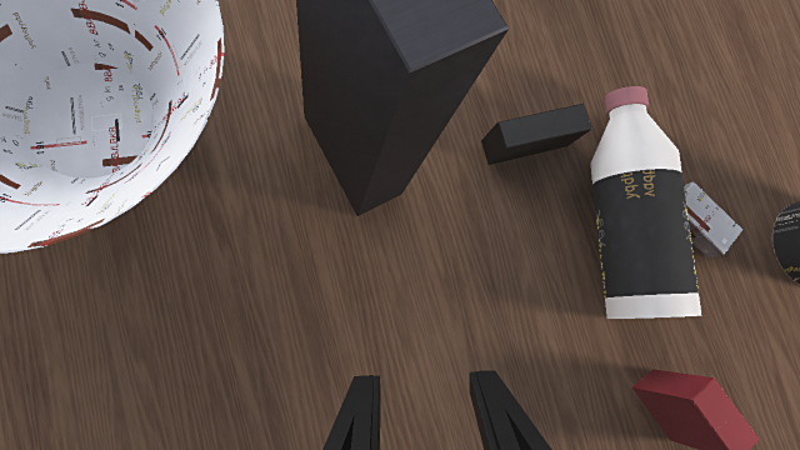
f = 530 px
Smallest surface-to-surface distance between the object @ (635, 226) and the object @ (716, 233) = 0.8 cm
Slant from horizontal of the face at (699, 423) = 89 degrees
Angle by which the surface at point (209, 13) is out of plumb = 31 degrees
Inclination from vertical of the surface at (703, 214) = 90 degrees
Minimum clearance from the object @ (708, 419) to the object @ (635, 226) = 3.9 cm
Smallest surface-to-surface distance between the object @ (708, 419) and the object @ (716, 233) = 10.3 cm
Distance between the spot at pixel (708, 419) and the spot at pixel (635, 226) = 12.9 cm
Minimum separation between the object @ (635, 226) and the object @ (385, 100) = 14.2 cm
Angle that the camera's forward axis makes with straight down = 13 degrees
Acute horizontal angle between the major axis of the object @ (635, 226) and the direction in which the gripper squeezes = 90 degrees
